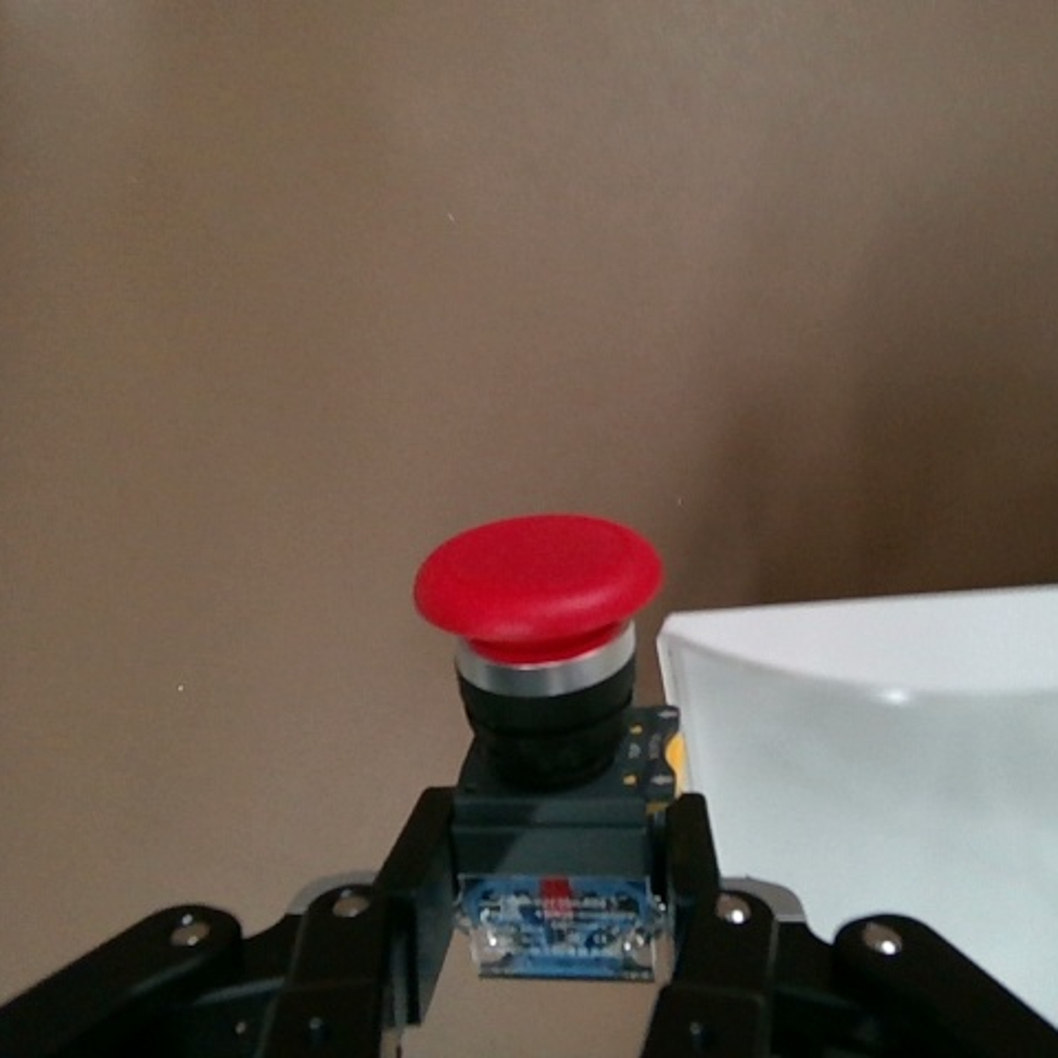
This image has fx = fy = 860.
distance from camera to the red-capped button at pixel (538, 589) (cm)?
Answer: Maybe 12.6 cm.
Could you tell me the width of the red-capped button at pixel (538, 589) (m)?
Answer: Around 0.037 m across.
